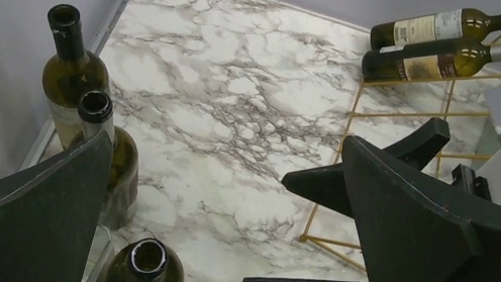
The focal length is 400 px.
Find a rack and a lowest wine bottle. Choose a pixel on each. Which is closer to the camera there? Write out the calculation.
Rack: at (323, 243), depth ≈ 61.4 cm
Lowest wine bottle: at (460, 58), depth ≈ 68.0 cm
Compare the depths: 61.4 < 68.0
Answer: rack
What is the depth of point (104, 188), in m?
0.144
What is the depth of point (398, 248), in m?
0.097
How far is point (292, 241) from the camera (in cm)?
60.6
